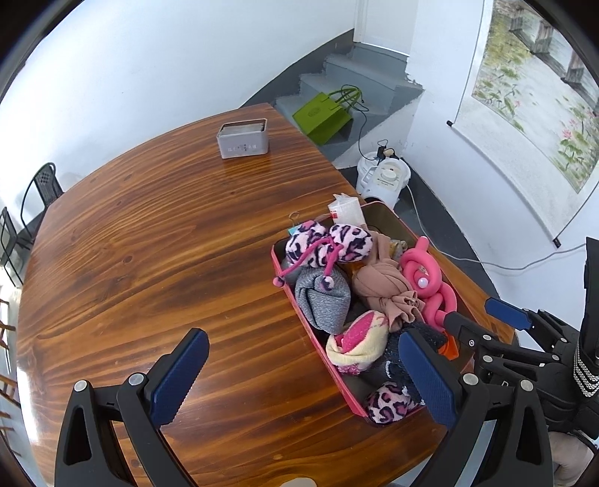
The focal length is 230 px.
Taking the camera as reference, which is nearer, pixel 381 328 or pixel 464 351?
pixel 381 328

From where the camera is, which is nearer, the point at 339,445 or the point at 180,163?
the point at 339,445

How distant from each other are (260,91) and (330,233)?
1.881 metres

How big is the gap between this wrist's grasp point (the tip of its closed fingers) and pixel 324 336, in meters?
0.098

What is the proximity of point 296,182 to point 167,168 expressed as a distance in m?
0.338

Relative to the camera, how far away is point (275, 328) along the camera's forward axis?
0.277m

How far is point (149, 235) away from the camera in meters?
0.356

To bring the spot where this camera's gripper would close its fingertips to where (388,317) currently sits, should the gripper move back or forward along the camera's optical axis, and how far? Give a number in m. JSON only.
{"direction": "forward", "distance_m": 0.066}

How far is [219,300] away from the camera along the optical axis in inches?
11.61

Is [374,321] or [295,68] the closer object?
[374,321]

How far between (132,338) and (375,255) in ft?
1.147

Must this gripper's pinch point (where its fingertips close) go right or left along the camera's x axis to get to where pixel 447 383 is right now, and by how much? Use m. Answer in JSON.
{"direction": "right", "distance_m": 0.052}

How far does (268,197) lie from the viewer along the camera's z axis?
395 mm

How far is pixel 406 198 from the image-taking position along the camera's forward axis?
139.8 centimetres

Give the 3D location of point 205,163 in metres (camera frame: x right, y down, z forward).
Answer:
(-0.224, -0.229, 0.461)

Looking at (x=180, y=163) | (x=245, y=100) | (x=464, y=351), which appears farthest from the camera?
(x=245, y=100)

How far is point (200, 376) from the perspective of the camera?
24.1 cm

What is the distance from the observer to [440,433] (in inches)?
7.71

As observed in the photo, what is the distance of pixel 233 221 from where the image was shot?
366 millimetres

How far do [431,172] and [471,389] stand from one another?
1.408m

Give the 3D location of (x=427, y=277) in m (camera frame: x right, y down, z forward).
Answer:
(0.130, 0.014, 0.217)

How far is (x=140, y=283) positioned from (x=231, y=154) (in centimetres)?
33.3

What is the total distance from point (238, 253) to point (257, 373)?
0.571ft

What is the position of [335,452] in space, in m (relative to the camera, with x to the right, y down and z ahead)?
(0.037, 0.215, 0.196)

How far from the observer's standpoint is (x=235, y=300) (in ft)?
0.968

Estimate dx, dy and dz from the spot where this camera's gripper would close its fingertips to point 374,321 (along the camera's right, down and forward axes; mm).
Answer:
(62, 15, 57)

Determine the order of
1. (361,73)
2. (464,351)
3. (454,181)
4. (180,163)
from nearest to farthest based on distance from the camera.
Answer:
(464,351)
(180,163)
(454,181)
(361,73)
